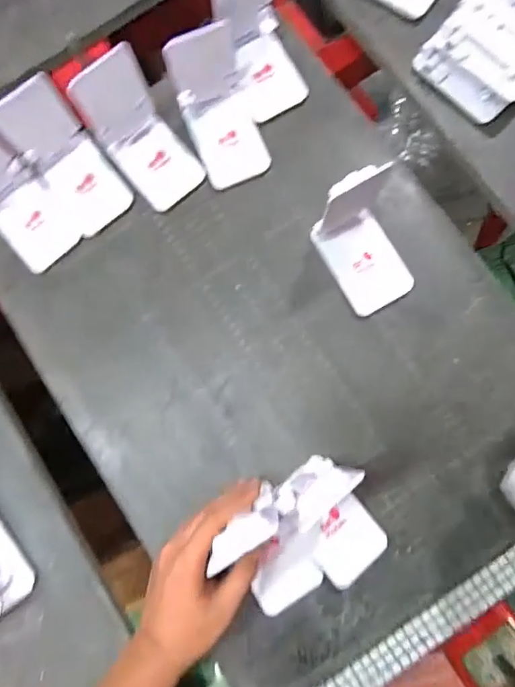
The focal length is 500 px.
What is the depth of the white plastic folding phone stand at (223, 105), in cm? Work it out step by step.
Edges: (191, 30), (239, 184)
Actual size ≈ 16.6 cm
Size in the image = sqrt((239 - 191)^2 + (184 - 30)^2) = 161 px
Distance from the camera = focal length * actual size / size in the image = 500 * 16.6 / 161 = 51.6 cm
